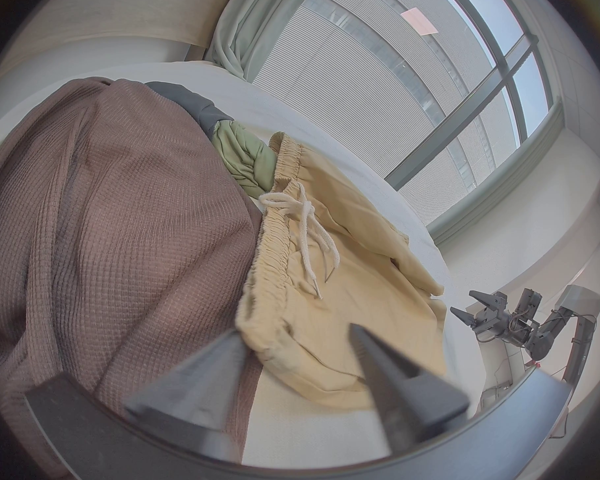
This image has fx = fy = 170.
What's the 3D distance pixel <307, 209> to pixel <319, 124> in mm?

1148

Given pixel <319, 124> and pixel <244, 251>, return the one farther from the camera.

pixel <319, 124>

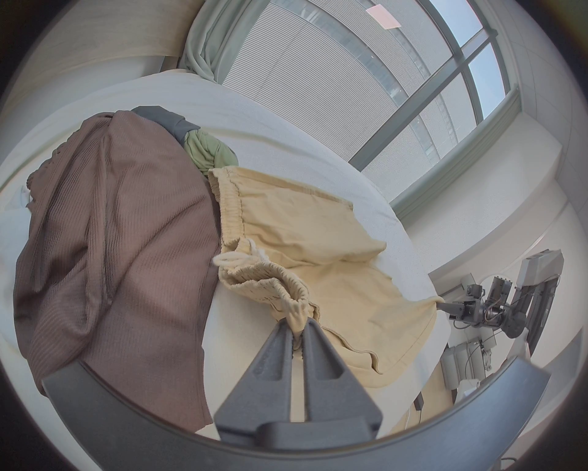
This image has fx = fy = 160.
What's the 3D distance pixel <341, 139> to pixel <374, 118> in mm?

354

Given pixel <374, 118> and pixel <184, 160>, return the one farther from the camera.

pixel <374, 118>

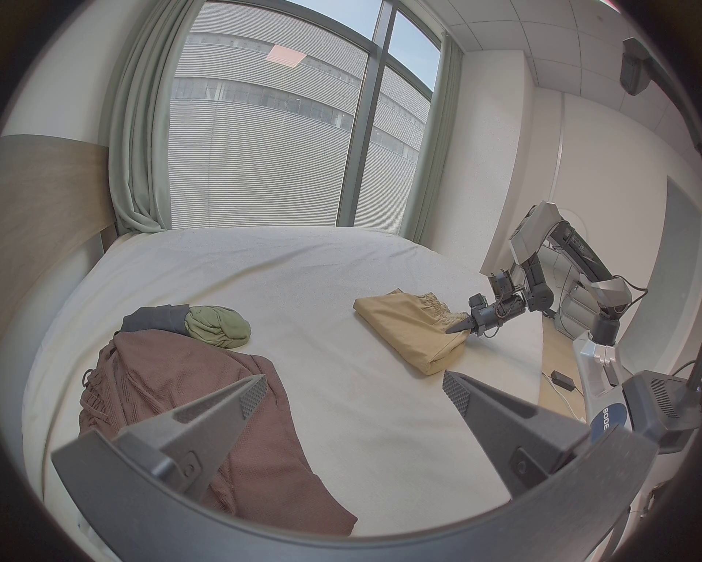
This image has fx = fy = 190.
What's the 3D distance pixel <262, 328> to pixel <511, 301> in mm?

574

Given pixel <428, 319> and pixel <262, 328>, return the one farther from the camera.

pixel <428, 319>

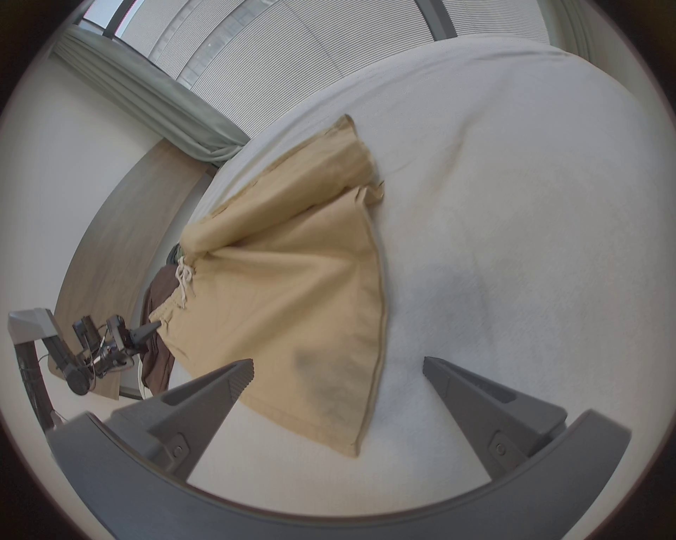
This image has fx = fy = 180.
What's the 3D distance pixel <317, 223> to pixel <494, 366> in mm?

143

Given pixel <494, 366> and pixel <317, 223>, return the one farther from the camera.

pixel <317, 223>

